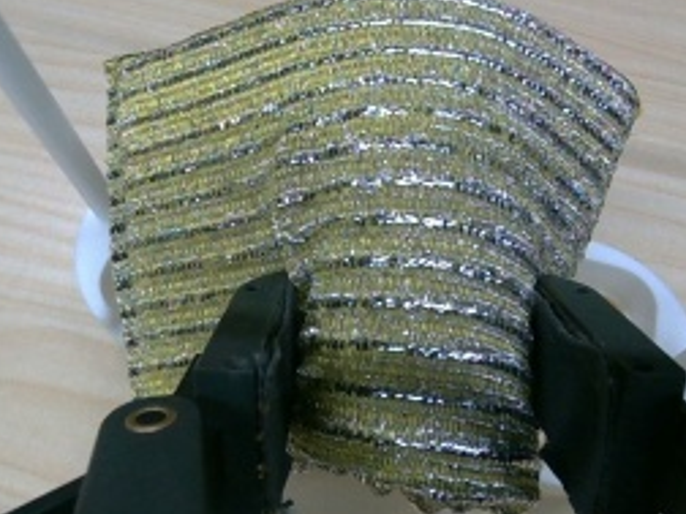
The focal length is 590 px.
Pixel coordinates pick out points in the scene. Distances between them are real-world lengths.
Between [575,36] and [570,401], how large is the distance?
202 millimetres

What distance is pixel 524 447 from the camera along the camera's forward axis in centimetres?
8.8

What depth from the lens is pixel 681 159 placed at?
209mm

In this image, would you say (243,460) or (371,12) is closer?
(243,460)

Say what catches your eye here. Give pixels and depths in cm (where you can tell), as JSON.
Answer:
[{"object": "gold cloth", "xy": [368, 216], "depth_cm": 9.3}, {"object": "white rack", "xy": [102, 246]}]

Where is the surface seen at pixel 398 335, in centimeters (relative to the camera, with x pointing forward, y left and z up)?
(8.5, -0.8, -1.1)

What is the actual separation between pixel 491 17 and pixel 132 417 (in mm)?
90

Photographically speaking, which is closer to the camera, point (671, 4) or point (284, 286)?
point (284, 286)

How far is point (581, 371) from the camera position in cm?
7.8

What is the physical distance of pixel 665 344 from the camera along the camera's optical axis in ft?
0.48

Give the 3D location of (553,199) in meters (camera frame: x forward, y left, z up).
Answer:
(0.107, -0.038, 0.010)

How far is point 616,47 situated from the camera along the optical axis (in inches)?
9.29

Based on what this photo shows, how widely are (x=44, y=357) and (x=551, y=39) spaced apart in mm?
161

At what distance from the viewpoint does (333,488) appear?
0.16m

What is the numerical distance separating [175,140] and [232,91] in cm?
1.7

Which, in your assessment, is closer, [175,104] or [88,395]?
[175,104]

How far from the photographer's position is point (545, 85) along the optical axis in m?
0.11

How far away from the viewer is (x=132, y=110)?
13.1 centimetres
